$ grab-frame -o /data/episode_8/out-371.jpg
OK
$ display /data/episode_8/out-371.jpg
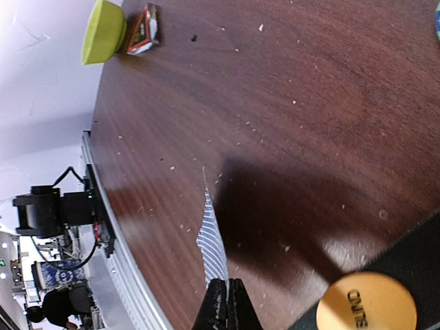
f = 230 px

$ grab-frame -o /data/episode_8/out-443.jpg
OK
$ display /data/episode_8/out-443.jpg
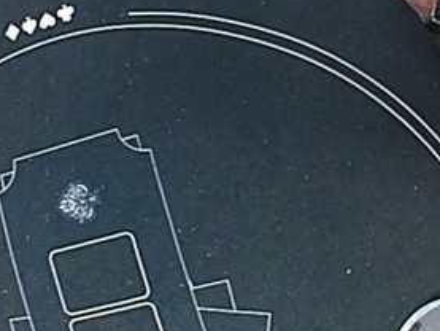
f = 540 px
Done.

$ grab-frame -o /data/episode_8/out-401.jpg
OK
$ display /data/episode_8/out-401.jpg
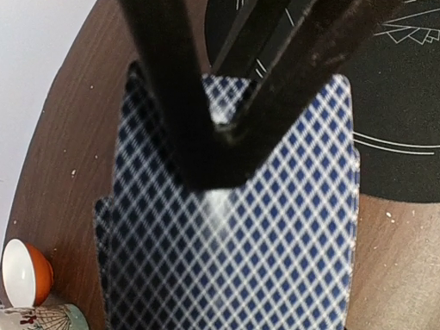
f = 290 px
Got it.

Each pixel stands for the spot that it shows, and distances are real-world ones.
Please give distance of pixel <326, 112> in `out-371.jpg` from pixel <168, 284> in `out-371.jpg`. 8.1 inches
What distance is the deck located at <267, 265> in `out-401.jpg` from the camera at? 2.4 inches
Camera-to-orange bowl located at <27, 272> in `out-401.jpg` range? 15.1 inches
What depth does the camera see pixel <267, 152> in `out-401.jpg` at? 2.4 inches
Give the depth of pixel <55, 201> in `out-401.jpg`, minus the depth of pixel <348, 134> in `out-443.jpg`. 6.2 inches
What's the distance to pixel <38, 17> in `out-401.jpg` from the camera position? 16.3 inches
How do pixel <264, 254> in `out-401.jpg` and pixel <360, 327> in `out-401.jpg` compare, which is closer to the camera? pixel <264, 254> in `out-401.jpg`
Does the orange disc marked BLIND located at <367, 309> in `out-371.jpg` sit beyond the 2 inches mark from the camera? yes
